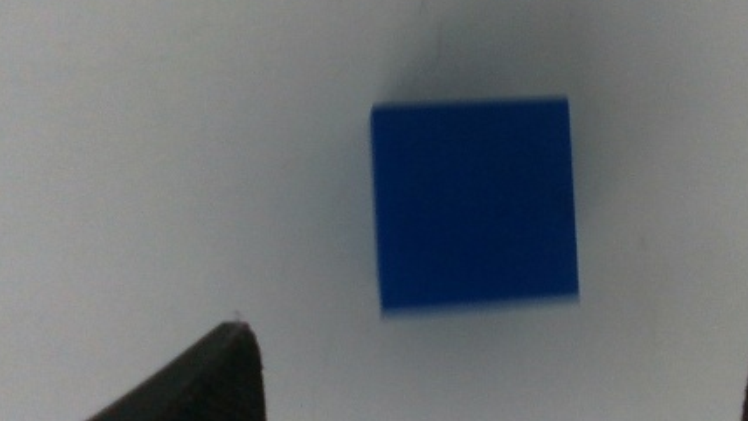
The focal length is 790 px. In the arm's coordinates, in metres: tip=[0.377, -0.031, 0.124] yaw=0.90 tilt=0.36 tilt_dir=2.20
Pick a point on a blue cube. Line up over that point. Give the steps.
Blue cube: pixel (474, 205)
Going straight down, the gripper lands at: (448, 288)
Error right in the picture: about 0.006 m
Error up in the picture: about 0.023 m
Picture right, in the arm's axes = (cos(yaw), sin(yaw)) = (cos(0.90), sin(0.90)) = (0.622, 0.783)
Picture up, in the arm's axes = (-sin(yaw), cos(yaw)) = (-0.783, 0.622)
Move = error right * picture right + error up * picture up = 0.006 * (0.622, 0.783) + 0.023 * (-0.783, 0.622) = (-0.014, 0.019) m
Target = tip + move = (0.377, -0.031) + (-0.014, 0.019) = (0.363, -0.012) m
Distance to move = sqrt((-0.014)^2 + 0.019^2) = 0.024 m
Lined up before moving (within 0.02 m)? 0.024 >= 0.02, so no
